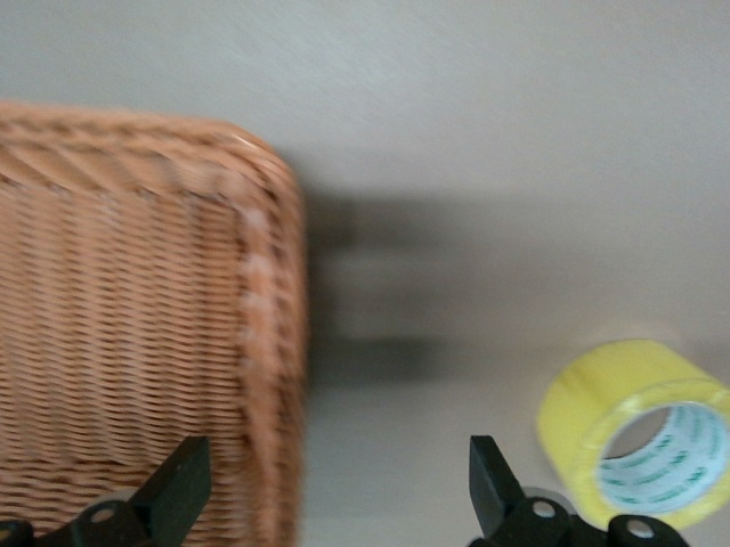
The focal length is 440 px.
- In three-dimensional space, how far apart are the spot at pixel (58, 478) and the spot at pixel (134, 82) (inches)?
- 9.3 inches
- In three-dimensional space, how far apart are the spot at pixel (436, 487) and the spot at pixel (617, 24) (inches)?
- 11.7 inches
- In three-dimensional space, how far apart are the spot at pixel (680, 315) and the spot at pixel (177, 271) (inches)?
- 12.0 inches
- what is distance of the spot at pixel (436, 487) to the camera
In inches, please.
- 12.0 inches
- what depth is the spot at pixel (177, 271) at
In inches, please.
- 9.4 inches
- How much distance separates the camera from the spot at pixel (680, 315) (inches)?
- 10.9 inches
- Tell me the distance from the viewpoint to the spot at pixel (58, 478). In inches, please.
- 10.6 inches
